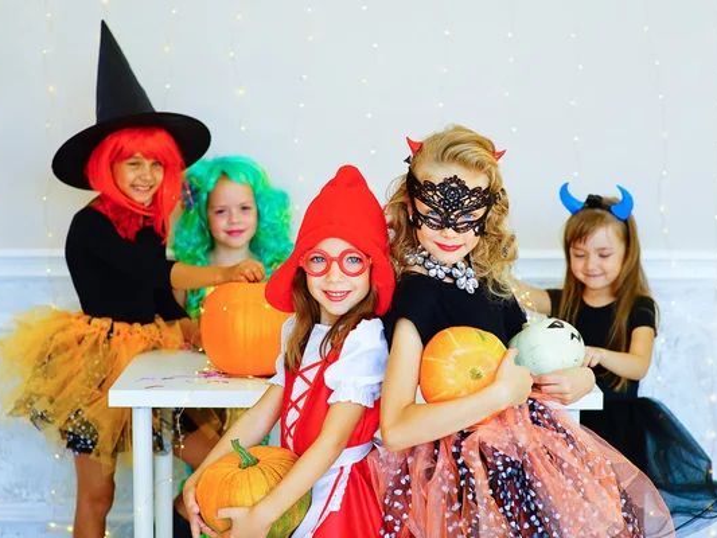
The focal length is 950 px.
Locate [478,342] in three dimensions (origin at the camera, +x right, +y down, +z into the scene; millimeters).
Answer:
(247, 151, 1946)

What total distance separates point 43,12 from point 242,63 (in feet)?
2.34

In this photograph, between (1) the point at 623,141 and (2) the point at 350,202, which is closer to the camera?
(2) the point at 350,202

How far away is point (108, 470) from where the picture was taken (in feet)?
9.55

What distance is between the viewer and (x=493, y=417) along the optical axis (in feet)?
6.54

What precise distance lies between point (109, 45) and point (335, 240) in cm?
132

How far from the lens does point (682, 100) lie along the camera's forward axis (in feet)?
11.3

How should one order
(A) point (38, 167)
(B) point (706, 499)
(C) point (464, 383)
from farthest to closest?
(A) point (38, 167) > (B) point (706, 499) > (C) point (464, 383)

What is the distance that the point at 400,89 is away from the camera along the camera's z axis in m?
3.40

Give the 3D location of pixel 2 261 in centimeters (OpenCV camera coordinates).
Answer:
(-128, -3, 339)

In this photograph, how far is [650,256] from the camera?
347 cm

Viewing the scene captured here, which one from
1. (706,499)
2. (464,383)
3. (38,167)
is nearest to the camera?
(464,383)

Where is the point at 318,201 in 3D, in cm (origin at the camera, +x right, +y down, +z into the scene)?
(-9, -15, 207)

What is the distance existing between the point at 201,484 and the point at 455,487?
538 mm

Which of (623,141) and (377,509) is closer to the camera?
(377,509)

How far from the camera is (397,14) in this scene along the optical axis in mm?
3378

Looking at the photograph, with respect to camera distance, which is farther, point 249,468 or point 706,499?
point 706,499

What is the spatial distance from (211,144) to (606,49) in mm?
1466

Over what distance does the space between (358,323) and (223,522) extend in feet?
1.64

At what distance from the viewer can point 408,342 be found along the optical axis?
1980 millimetres

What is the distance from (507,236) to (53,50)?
1.98 m

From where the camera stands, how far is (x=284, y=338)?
2231 mm

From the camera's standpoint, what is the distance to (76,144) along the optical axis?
2.92m
